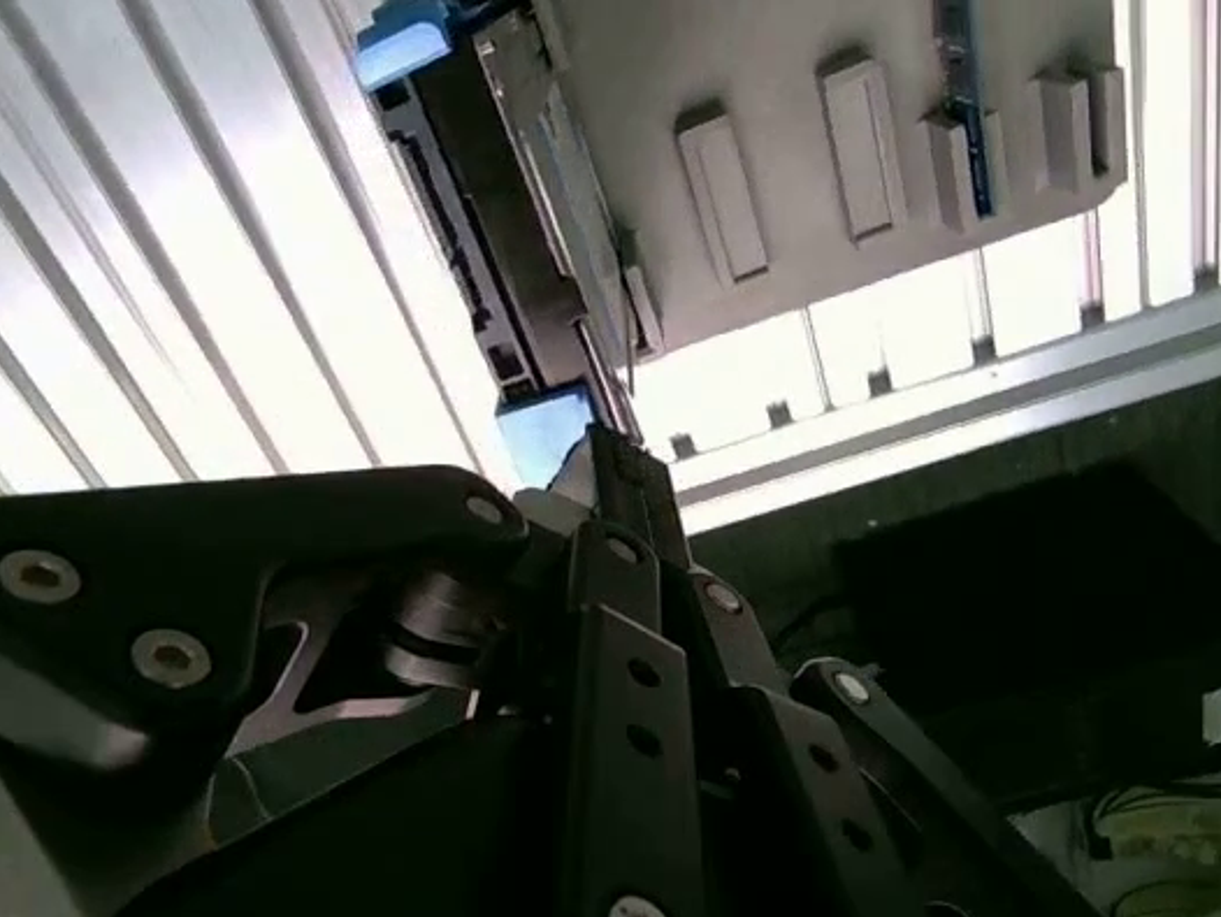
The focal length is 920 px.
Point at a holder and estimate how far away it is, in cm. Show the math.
Location: (855, 138)
Opposite edges: (850, 64), (876, 233)
Apparent size = √((876 - 850)² + (233 - 64)²) = 171 px
Physical size ≈ 5.4 cm
Distance = focal length × physical size / apparent size = 920 × 5.4 / 171 = 29.1 cm
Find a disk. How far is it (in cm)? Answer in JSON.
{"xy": [535, 177], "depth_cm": 17.6}
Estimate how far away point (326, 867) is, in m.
0.067
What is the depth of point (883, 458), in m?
0.371
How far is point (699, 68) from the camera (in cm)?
29.0
